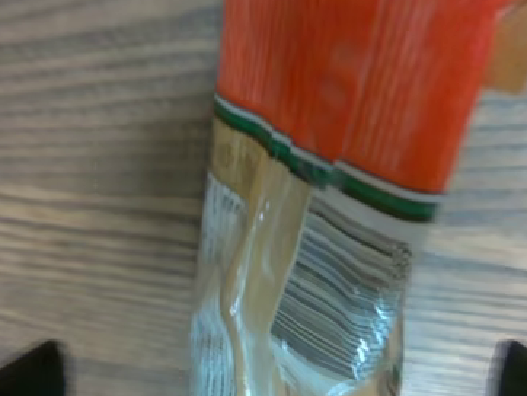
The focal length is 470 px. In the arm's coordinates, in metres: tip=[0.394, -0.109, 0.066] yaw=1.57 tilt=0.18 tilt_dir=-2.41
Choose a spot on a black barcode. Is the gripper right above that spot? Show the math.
Black barcode: at (345, 286)
Going straight down, the gripper lands at: (289, 275)
Offset right in the picture ≈ 0.015 m
Offset up in the picture ≈ -0.003 m
Picture right, in the arm's axes = (cos(yaw), sin(yaw)) = (cos(1.57), sin(1.57)) = (0.001, 1.000)
Picture up, in the arm's axes = (-sin(yaw), cos(yaw)) = (-1.000, 0.001)
Move = offset right * picture right + offset up * picture up = 0.015 * (0.001, 1.000) + (-0.003) * (-1.000, 0.001) = (0.003, 0.015) m
New position = tip + move = (0.394, -0.109) + (0.003, 0.015) = (0.397, -0.094) m
Distance to move = sqrt(0.003^2 + 0.015^2) = 0.015 m
Lined up (within 0.02 m)? 0.015 < 0.02, so yes
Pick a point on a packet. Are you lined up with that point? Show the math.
Packet: at (332, 18)
Going straight down, the gripper lands at: (289, 275)
Offset right in the picture ≈ 0.009 m
Offset up in the picture ≈ 0.068 m
Picture right, in the arm's axes = (cos(yaw), sin(yaw)) = (cos(1.57), sin(1.57)) = (0.001, 1.000)
Picture up, in the arm's axes = (-sin(yaw), cos(yaw)) = (-1.000, 0.001)
Move = offset right * picture right + offset up * picture up = 0.009 * (0.001, 1.000) + 0.068 * (-1.000, 0.001) = (-0.068, 0.009) m
New position = tip + move = (0.394, -0.109) + (-0.068, 0.009) = (0.326, -0.100) m
Distance to move = sqrt((-0.068)^2 + 0.009^2) = 0.069 m
Lined up (within 0.02 m)? 0.069 >= 0.02, so no
